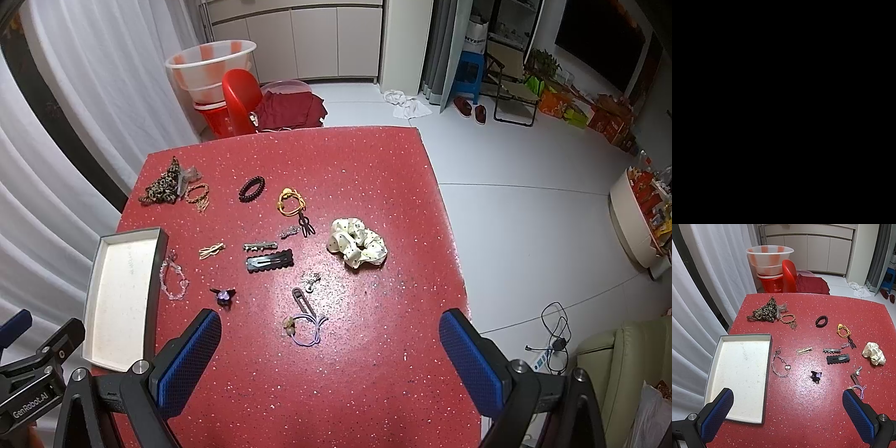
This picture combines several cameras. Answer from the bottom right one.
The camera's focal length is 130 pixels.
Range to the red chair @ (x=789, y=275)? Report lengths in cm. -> Estimated at 86.5 centimeters.
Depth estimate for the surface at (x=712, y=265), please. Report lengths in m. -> Somewhere near 0.552 meters.
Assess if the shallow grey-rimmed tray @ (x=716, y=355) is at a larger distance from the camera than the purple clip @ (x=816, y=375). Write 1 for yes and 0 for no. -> 1
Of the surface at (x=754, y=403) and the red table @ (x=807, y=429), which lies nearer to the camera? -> The nearer one is the red table @ (x=807, y=429).
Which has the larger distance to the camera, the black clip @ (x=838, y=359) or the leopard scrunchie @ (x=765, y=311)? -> The leopard scrunchie is farther.
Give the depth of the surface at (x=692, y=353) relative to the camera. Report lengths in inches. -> Roughly 18.7 inches from the viewpoint.
